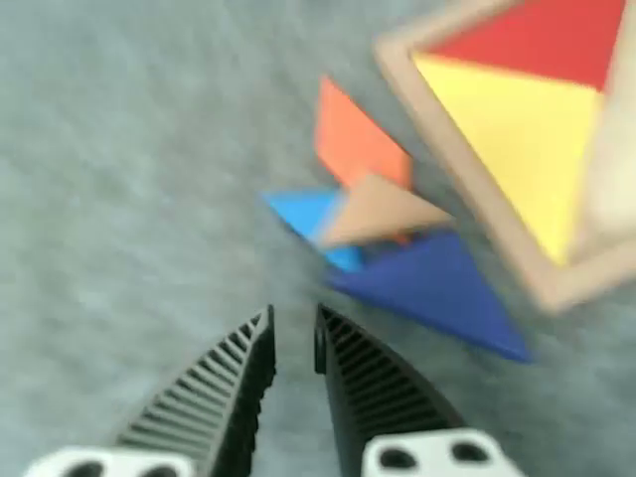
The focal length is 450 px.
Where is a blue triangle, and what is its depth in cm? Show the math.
Location: (429, 282)
Endpoints: (427, 325), (461, 242)
Apparent size = √((461 − 427)² + (325 − 242)²) = 90 px
True size ≈ 3.1 cm
Distance = focal length × true size ÷ apparent size = 450 × 3.1 ÷ 90 = 15.5 cm
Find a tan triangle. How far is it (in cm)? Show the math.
Location: (379, 209)
Endpoints: (374, 174), (387, 236)
Apparent size = √((387 − 374)² + (236 − 174)²) = 63 px
True size ≈ 2.3 cm
Distance = focal length × true size ÷ apparent size = 450 × 2.3 ÷ 63 = 16.4 cm
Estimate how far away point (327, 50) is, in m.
0.187
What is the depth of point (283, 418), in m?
0.149
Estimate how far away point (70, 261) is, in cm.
17.7
